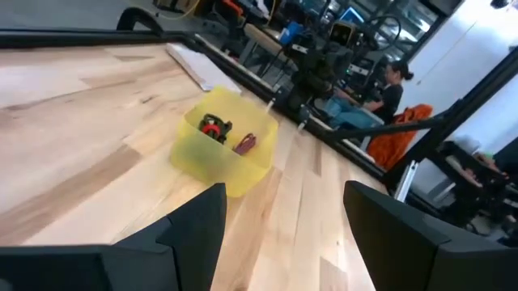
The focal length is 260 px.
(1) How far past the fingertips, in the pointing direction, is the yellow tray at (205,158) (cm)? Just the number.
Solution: 20.4
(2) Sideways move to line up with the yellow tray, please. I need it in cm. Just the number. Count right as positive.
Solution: -8.0
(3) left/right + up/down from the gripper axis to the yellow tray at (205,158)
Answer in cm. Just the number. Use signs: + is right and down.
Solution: (-8.0, 6.8)
